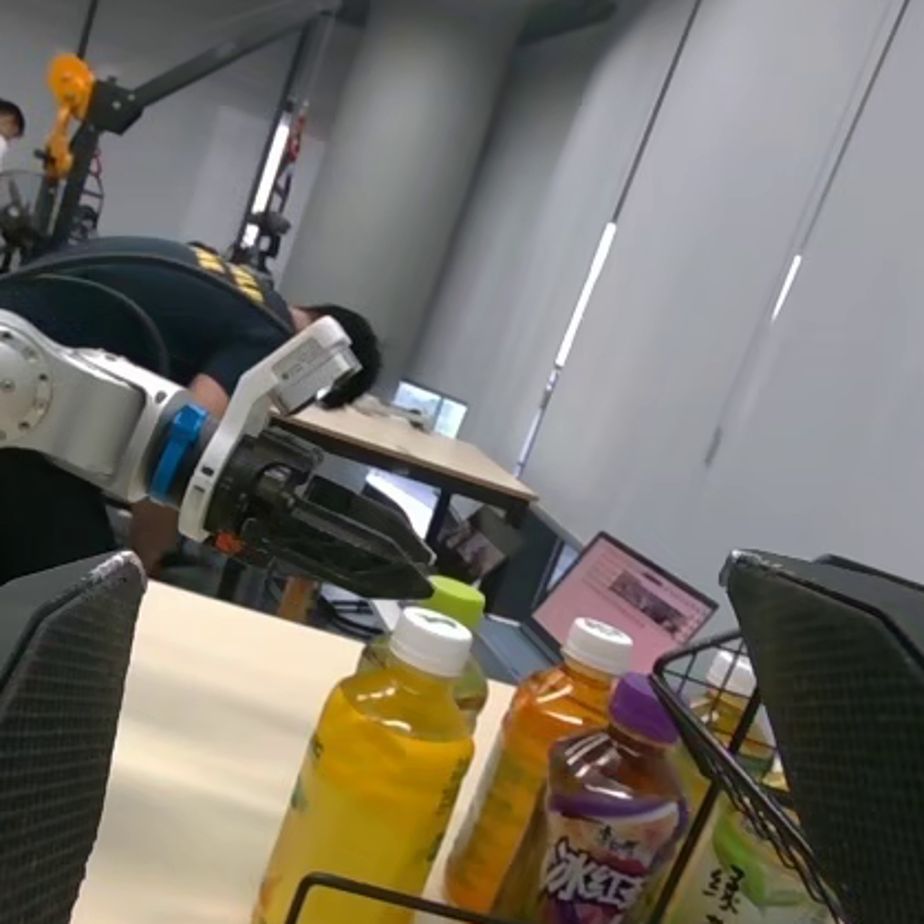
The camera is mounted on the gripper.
<question>After a horizontal mirror of the image, is the laptop found to the right or left of the yellow bottle seen at (387, 759)?</question>
<answer>Left.</answer>
<question>If the white cap seen at (431, 642) and the laptop were towed in a line straight toward the camera, would the laptop be in front?</question>
<answer>No.</answer>
<question>If I'm looking into the lens and want the laptop moved next to the yellow bottle seen at (387, 759), do I move it to my right or left?</question>
<answer>Right.</answer>
<question>If the laptop is ranked as more distant from the camera than the yellow bottle seen at (387, 759), is that ranking correct or wrong?</question>
<answer>Correct.</answer>
